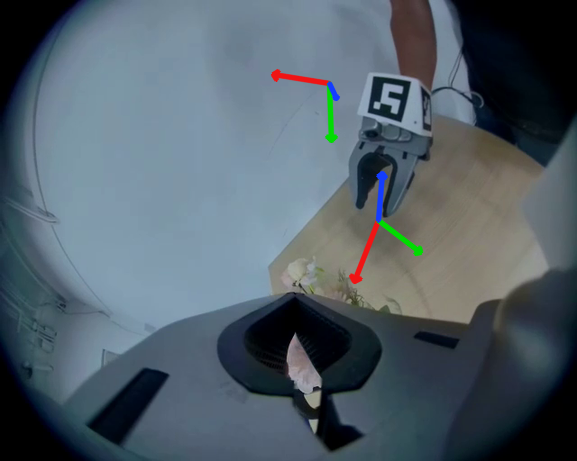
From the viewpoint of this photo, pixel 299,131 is 0.361 m away.
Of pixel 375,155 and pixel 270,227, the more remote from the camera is pixel 270,227.
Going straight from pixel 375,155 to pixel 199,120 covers 0.414 m.
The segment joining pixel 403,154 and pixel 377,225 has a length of 0.198 m.
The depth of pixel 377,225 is 0.302 m.
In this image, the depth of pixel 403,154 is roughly 0.140 m.
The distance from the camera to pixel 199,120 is 0.261 m.
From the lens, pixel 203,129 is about 0.280 m away.
